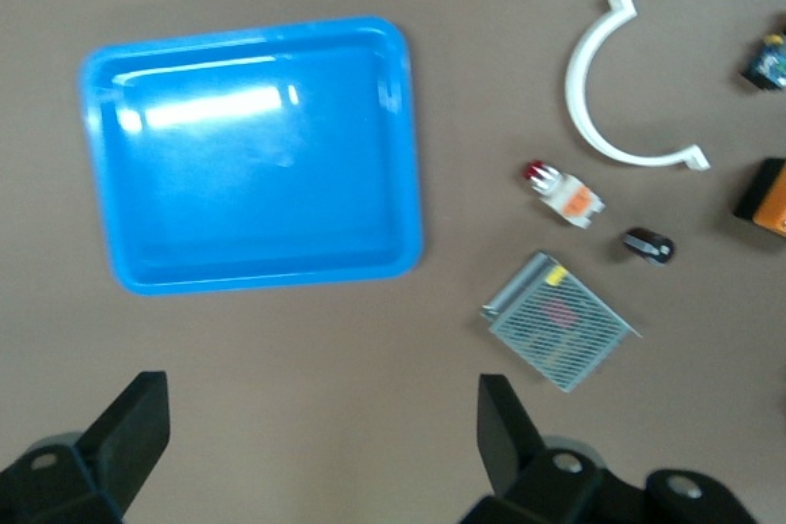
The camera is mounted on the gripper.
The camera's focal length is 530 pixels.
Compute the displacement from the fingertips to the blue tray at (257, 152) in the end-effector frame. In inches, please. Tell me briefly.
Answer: Estimate: 3.8 inches left, 3.2 inches up and 16.2 inches forward.
